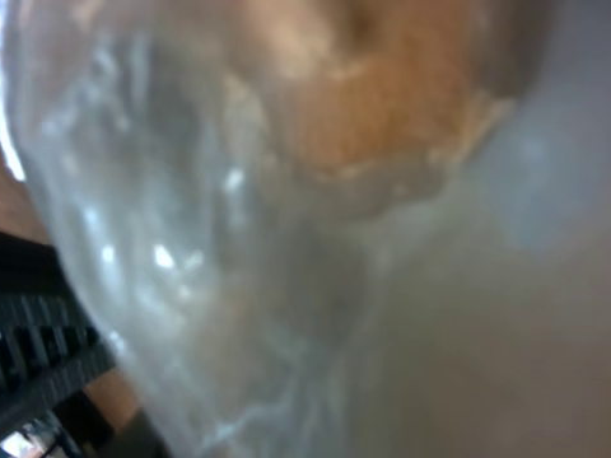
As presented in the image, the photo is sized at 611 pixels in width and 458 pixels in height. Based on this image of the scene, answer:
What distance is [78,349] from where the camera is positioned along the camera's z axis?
9.9 centimetres

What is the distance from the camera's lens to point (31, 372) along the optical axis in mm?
97

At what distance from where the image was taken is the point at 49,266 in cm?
9.1

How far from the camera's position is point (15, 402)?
0.094 meters
